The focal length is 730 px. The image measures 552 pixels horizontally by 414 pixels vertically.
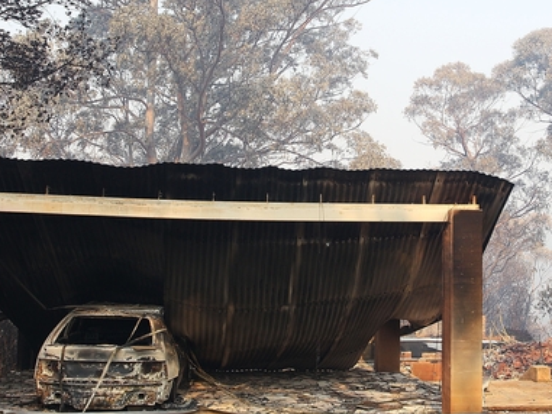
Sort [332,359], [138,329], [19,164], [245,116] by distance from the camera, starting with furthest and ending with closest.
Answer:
[245,116]
[332,359]
[138,329]
[19,164]

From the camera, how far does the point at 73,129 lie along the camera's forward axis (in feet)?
114

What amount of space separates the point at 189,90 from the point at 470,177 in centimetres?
2765

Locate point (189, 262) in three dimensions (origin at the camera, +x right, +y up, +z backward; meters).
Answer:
(-1.11, -0.71, -9.40)

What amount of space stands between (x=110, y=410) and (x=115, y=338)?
5.62 ft

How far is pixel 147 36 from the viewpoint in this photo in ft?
99.5

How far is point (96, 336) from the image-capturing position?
33.5ft

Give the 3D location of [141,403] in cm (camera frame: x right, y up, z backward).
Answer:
(-157, -230, -861)

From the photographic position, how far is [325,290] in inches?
386

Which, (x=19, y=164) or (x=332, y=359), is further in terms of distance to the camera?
(x=332, y=359)

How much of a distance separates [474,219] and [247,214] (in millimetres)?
2748

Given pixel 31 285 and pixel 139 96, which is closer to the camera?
pixel 31 285

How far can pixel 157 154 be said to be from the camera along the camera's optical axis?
3572 centimetres

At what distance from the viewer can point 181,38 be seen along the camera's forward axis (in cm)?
3065

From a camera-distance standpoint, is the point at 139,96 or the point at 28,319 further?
the point at 139,96

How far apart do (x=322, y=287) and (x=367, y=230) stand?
3.71 ft

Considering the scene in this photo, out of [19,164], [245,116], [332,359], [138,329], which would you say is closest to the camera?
[19,164]

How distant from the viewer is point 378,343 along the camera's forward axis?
13018 mm

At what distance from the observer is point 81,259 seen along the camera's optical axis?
972cm

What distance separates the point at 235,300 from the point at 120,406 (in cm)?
211

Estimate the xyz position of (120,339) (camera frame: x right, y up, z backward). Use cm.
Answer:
(-211, -181, -1007)

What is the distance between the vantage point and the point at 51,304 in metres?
10.6

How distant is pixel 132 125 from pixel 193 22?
19.7 ft
